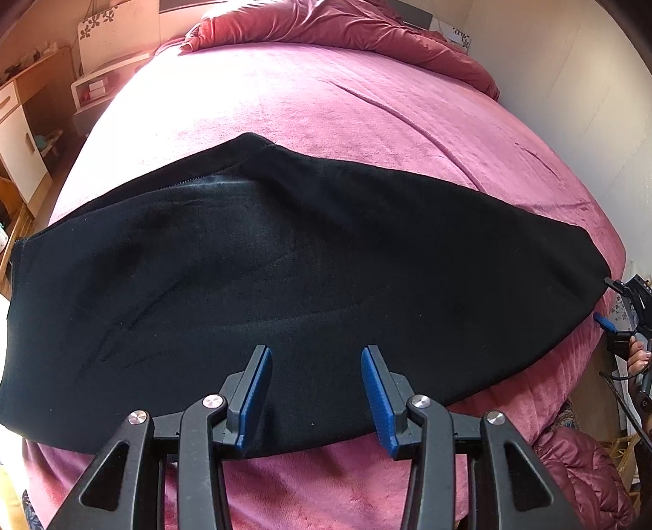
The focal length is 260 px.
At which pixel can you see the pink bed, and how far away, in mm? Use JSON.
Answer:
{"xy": [321, 111], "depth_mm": 329}

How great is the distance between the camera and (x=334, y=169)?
0.641ft

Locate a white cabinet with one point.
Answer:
(11, 132)

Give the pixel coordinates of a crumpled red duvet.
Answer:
(343, 21)

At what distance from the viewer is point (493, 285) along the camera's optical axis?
0.191m

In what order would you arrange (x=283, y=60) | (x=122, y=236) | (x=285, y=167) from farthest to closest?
(x=283, y=60) > (x=285, y=167) > (x=122, y=236)

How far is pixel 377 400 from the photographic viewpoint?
83 millimetres

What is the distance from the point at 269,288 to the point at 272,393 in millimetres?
63

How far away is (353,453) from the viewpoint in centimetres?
12.7

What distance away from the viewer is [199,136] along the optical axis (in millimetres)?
259

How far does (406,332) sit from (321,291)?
6.0cm

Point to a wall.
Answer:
[577,89]

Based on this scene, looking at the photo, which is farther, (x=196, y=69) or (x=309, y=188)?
(x=196, y=69)

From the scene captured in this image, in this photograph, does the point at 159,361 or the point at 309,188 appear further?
the point at 309,188

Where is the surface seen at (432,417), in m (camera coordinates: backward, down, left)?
(-0.063, 0.044, -0.032)

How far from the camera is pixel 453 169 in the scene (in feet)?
0.995

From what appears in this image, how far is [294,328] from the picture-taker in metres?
0.148

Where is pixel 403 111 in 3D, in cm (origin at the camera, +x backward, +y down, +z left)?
(-39.6, -27.4, -13.9)

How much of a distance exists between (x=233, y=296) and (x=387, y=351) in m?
0.099

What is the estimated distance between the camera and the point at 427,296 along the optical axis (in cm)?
17.4

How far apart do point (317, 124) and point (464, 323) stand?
0.917 ft
